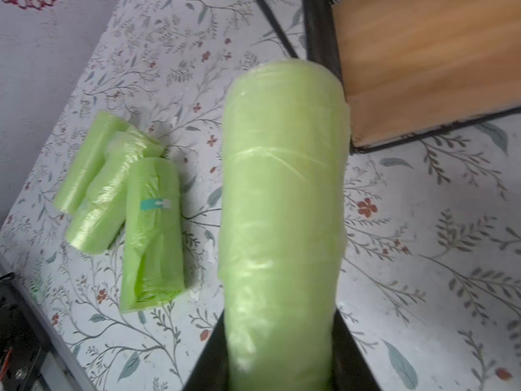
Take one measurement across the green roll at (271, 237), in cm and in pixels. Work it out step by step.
Actual span ≈ 3.8 cm
Opposite edges: (219, 236), (344, 239)
Apparent span = sqrt((344 - 219)^2 + (239 - 236)^2) = 125 px
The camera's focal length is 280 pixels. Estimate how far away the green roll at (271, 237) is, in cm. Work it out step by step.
Distance = focal length * actual span / apparent span = 280 * 3.8 / 125 = 8.5 cm
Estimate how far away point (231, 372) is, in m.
0.071
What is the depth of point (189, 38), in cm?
43.3
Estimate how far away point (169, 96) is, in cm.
40.4
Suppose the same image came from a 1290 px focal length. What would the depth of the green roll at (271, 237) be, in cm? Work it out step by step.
Distance = focal length * actual span / apparent span = 1290 * 3.8 / 125 = 39.2 cm
